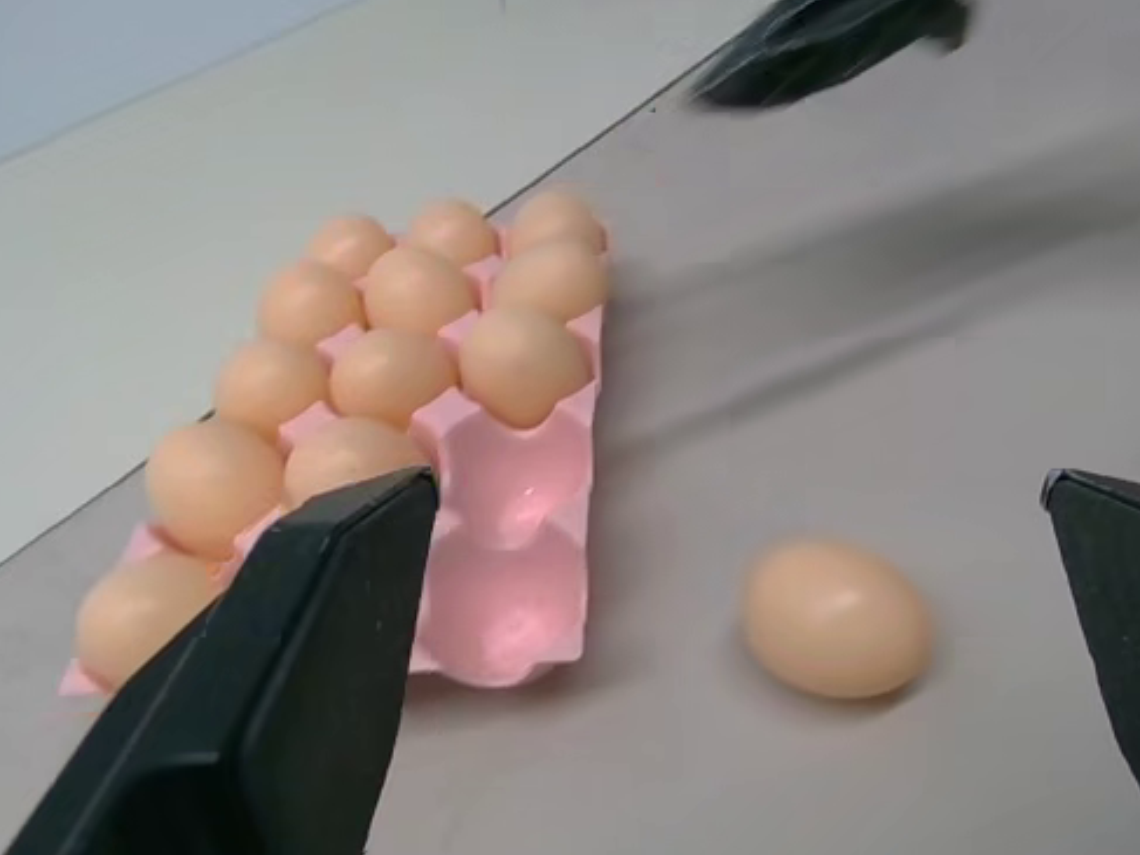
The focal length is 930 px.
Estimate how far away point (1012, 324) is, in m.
0.33
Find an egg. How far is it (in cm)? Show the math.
Position in the image: (834, 619)
Endpoints: (745, 619), (928, 619)
Size in the image = 928 − 745 = 183 px
Real size ≈ 4.4 cm
Depth = focal length × real size / size in the image = 930 × 4.4 / 183 = 22.4 cm
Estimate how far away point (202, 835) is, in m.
0.06
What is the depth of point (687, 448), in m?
0.31
